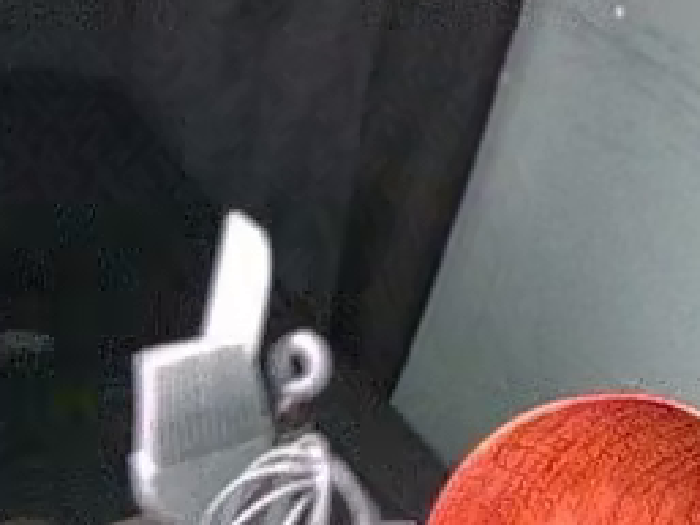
The real-world distance between pixel (698, 156) and pixel (216, 463) is approximately 23 inches.
Pixel (216, 463) lies at roughly 12 inches from the camera.
Out of pixel (657, 512) and pixel (333, 319), closest to the camera is pixel (657, 512).
Seen from the camera, pixel (698, 156) lies at a depth of 31 inches.
